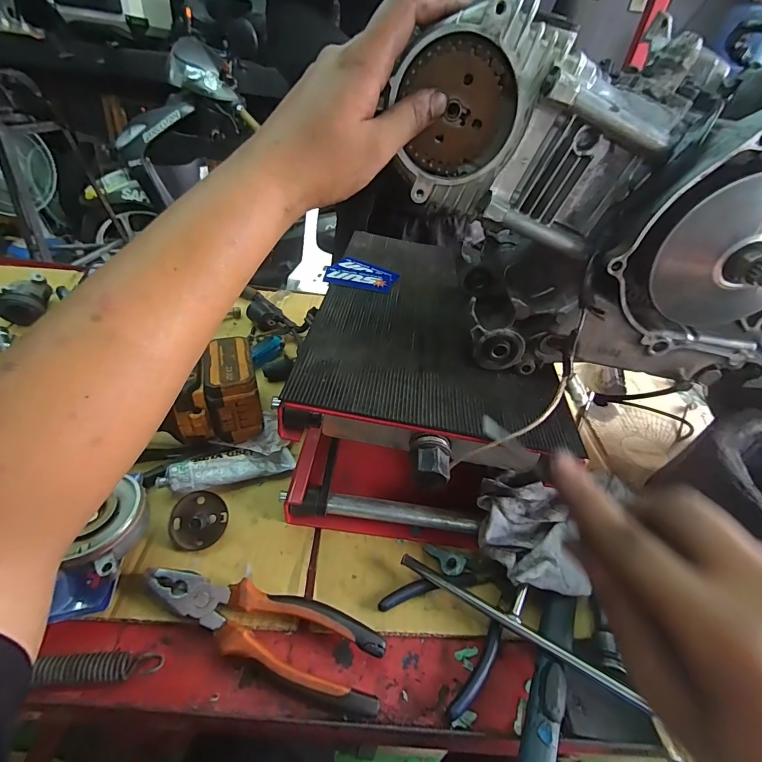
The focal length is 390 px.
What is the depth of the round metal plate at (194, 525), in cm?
35.4
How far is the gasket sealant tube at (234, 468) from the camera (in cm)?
39.8
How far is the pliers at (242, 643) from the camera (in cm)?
30.1
